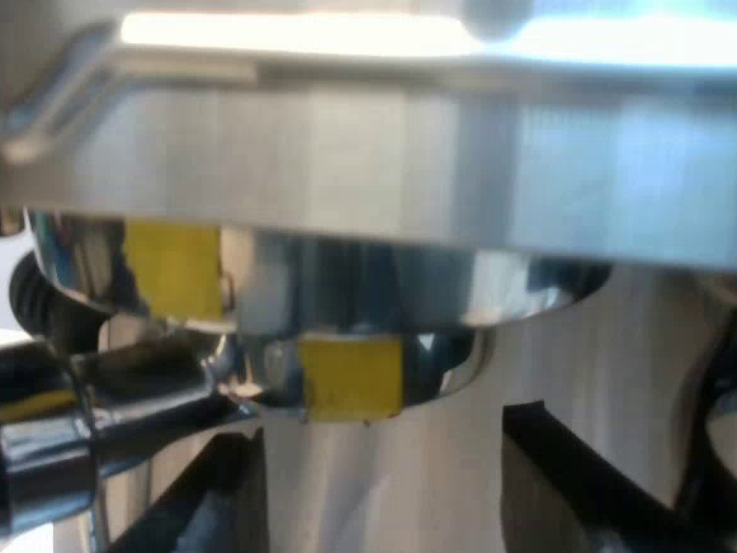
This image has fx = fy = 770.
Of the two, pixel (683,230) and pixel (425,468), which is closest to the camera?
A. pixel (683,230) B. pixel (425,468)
A
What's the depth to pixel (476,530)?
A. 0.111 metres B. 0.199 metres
B
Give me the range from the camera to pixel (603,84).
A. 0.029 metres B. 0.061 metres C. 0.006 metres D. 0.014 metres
B
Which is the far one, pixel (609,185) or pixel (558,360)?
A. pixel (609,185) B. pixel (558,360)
B
